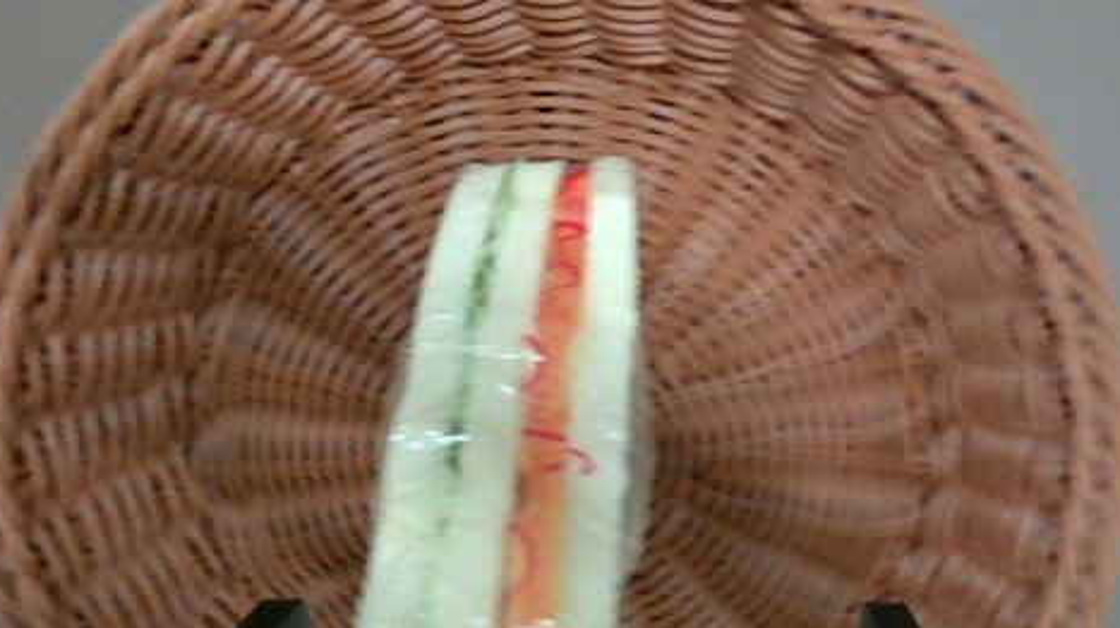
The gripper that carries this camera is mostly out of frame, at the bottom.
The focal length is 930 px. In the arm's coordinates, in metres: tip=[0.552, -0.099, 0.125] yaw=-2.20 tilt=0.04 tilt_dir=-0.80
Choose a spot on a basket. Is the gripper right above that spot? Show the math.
Basket: pixel (886, 365)
Where the gripper would land: (598, 572)
Error right in the image ≈ 0.079 m
Error up in the image ≈ 0.024 m
Image right, in the arm's axes = (cos(yaw), sin(yaw)) = (cos(-2.20), sin(-2.20)) = (-0.589, -0.808)
Image up, in the arm's axes = (-sin(yaw), cos(yaw)) = (0.808, -0.589)
Move = error right × image right + error up × image up = 0.079 × (-0.589, -0.808) + 0.024 × (0.808, -0.589) = (-0.027, -0.078) m
Goal = tip + move = (0.552, -0.099) + (-0.027, -0.078) = (0.525, -0.177) m
Distance to move = √((-0.027)² + (-0.078)²) = 0.083 m
Lined up (within 0.02 m)? 0.083 ≥ 0.02, so no
